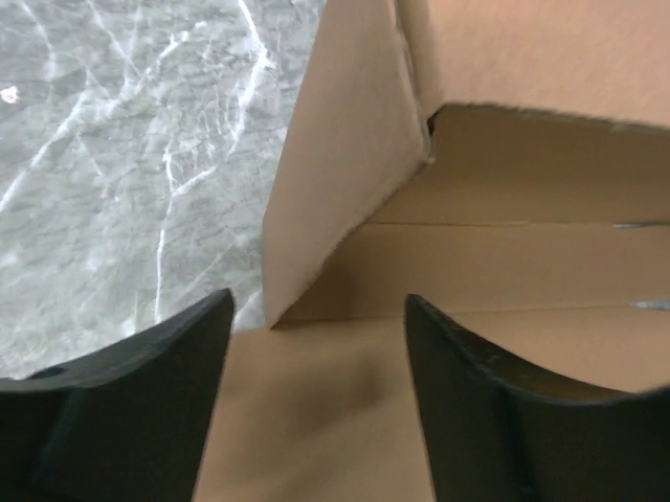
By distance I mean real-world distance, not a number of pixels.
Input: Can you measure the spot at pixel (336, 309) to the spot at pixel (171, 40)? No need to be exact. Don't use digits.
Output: twenty centimetres
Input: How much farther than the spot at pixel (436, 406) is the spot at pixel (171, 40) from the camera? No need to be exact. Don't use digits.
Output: fifteen centimetres
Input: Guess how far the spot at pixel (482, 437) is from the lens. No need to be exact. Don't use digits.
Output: seven centimetres
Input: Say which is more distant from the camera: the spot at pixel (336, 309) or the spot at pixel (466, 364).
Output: the spot at pixel (336, 309)
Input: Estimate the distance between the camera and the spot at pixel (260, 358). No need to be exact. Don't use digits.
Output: twenty-one centimetres
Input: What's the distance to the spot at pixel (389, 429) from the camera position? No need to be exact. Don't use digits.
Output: twenty-two centimetres
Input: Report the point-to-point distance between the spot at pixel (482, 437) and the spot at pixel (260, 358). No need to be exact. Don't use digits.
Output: fifteen centimetres
